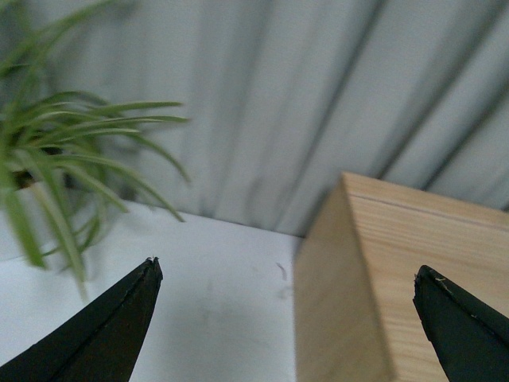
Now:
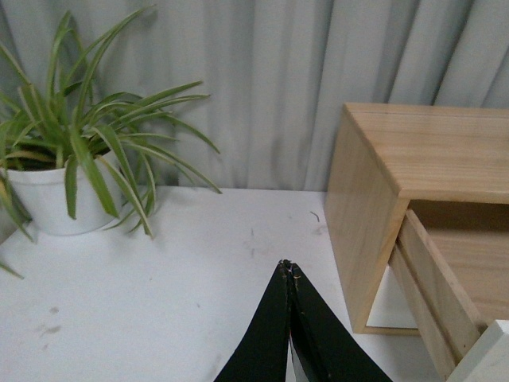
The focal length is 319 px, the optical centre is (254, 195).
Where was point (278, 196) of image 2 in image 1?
[246, 235]
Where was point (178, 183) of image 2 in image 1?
[136, 199]
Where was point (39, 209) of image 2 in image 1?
out of view
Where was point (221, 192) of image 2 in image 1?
[183, 220]
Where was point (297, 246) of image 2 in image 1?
[257, 312]
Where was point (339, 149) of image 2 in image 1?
[325, 222]
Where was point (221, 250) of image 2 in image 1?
[170, 308]
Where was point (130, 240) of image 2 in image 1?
[63, 279]
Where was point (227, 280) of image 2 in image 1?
[170, 355]
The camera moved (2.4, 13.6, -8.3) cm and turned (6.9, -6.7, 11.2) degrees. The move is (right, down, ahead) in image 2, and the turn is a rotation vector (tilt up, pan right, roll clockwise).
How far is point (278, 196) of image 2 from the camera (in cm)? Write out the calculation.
In image 1: (246, 235)
Lens distortion: small
Corrected for the turn = (246, 235) rotated by (-6.9, 6.7, -11.2) degrees = (295, 272)
Parallax in y = 272 - 196 = 76 px
Pixels from centre = 272 - 195 = 77 px
Depth = (focal length * move down - pixels from centre * move ahead) / parallax = (319 * 13.6 - 77 * (-8.3)) / 76 = (4338.4 - (-639.1)) / 76 = 4977.5 / 76 = 65.5 cm
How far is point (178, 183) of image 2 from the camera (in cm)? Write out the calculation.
In image 1: (136, 199)
Lens distortion: small
Corrected for the turn = (136, 199) rotated by (-6.9, 6.7, -11.2) degrees = (182, 256)
Parallax in y = 256 - 183 = 73 px
Pixels from centre = 256 - 195 = 61 px
Depth = (focal length * move down - pixels from centre * move ahead) / parallax = (319 * 13.6 - 61 * (-8.3)) / 73 = (4338.4 - (-506.3)) / 73 = 4844.7 / 73 = 66.4 cm
